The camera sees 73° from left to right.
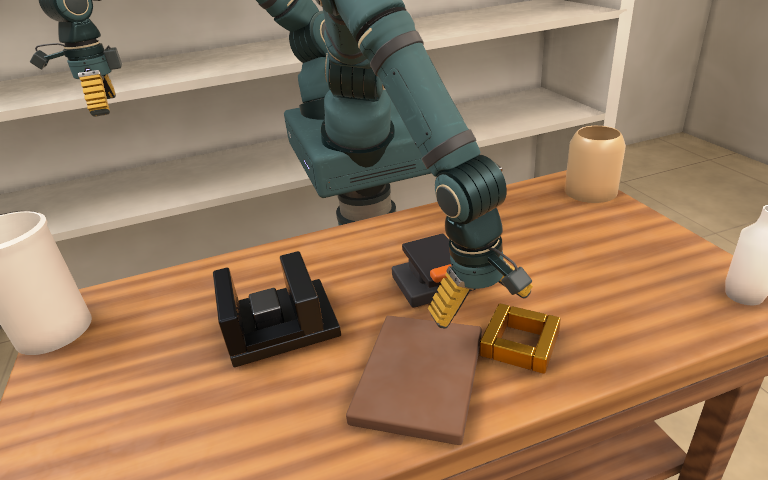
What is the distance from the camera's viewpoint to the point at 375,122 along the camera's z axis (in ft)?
3.55

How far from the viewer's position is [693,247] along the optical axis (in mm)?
949

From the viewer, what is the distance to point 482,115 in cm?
228.5

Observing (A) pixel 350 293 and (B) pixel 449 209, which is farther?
(A) pixel 350 293

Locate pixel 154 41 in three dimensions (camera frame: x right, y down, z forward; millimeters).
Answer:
(-845, -731, 1928)

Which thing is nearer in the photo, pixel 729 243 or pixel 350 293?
pixel 350 293

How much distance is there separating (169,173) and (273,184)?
0.47m

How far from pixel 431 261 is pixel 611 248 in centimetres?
36.2

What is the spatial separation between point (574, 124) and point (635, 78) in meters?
1.23

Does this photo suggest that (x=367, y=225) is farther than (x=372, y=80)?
Yes

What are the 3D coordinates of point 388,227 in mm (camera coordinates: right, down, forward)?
(9, -26, 1100)

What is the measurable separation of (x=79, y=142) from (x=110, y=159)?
120 millimetres

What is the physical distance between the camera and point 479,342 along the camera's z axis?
2.517ft

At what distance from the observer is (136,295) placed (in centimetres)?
96.8

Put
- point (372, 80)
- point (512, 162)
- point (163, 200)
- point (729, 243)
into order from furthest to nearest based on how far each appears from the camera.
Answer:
point (512, 162), point (729, 243), point (163, 200), point (372, 80)

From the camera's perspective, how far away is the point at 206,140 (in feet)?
7.09

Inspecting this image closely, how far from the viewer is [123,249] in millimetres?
2265

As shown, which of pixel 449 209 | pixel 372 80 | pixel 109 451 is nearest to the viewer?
pixel 449 209

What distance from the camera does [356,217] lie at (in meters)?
1.36

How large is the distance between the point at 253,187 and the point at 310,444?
1.32 metres

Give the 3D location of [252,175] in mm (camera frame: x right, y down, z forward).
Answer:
(-488, -239, 1944)

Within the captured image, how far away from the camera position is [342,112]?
107.8cm

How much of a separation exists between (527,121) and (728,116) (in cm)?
168.2
